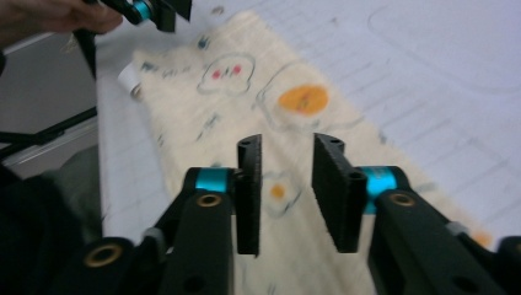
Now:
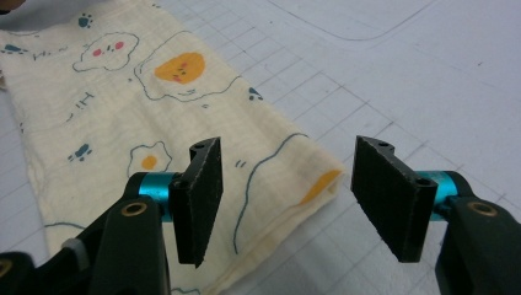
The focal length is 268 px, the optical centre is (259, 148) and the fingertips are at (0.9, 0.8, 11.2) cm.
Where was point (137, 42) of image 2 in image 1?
[253, 66]
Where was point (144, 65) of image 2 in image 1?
[265, 93]
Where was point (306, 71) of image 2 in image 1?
[431, 118]
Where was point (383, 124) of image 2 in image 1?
out of view
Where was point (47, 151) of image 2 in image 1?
[182, 165]
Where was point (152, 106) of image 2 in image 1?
[278, 135]
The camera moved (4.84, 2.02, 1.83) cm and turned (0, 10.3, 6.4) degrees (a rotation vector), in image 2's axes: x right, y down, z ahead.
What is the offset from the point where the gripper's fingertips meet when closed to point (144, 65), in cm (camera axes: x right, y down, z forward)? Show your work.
Match in image 1: (265, 93)
Lens distortion: small
Without the rotation = (265, 93) rotated by (0, -10.3, -6.4) degrees = (210, 95)
Parallax in x = 210 - 144 = 66 px
Pixels from centre = 210 - 259 = -49 px
Depth = (focal length · move right - pixels from centre · move ahead) / parallax = (268 · 4.84 - (-49) · 1.83) / 66 = (1297.12 - (-89.67)) / 66 = 1386.79 / 66 = 21.0 cm
Right of the camera = (x - centre x) · depth / focal length = (144 - 259) · 21.0 / 268 = -9.0 cm
Down from the camera = (y - centre y) · depth / focal length = (65 - 148) · 21.0 / 268 = -6.5 cm
Offset = (right, down, depth) - fingertips = (-9.0, -6.5, 21.0) - (0.9, 0.8, 11.2) = (-9.9, -7.3, 9.8) cm
Between the fingers? no
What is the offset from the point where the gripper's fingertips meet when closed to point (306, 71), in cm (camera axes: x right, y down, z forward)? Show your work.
Match in image 1: (431, 118)
Lens distortion: small
Without the rotation = (431, 118) rotated by (0, -10.3, -6.4) degrees = (366, 106)
Parallax in x = 366 - 306 = 60 px
Pixels from centre = 366 - 259 = 107 px
Depth = (focal length · move right - pixels from centre · move ahead) / parallax = (268 · 4.84 - 107 · 1.83) / 60 = (1297.12 - 195.81) / 60 = 1101.31 / 60 = 18.4 cm
Right of the camera = (x - centre x) · depth / focal length = (306 - 259) · 18.4 / 268 = 3.2 cm
Down from the camera = (y - centre y) · depth / focal length = (71 - 148) · 18.4 / 268 = -5.3 cm
Offset = (right, down, depth) - fingertips = (3.2, -5.3, 18.4) - (0.9, 0.8, 11.2) = (2.3, -6.1, 7.2) cm
Between the fingers? no
